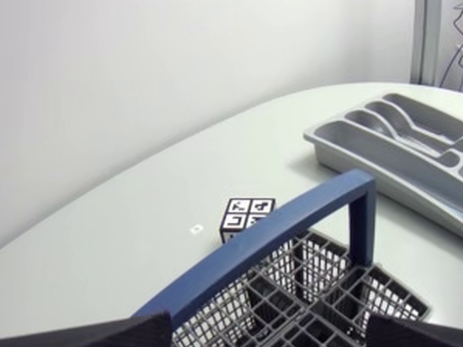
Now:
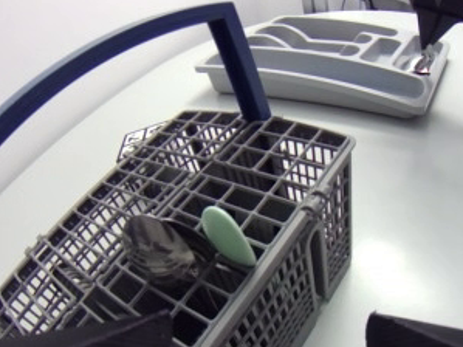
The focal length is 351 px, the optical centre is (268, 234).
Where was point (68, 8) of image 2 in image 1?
[186, 28]
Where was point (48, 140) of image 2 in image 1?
[141, 154]
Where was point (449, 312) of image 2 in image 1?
out of view
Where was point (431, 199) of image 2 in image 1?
out of view
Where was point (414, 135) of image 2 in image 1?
out of view
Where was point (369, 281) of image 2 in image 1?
out of view
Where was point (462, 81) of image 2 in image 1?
out of view
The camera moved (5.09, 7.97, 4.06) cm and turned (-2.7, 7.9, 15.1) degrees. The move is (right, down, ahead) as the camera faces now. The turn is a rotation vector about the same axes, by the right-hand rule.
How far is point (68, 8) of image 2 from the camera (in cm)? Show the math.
Same point in image 1: (186, 28)
Lens distortion: too large to triangulate
Estimated depth ≈ 50.6 cm
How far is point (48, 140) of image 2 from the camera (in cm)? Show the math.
Same point in image 1: (141, 154)
Lens distortion: too large to triangulate
Estimated depth ≈ 58.8 cm
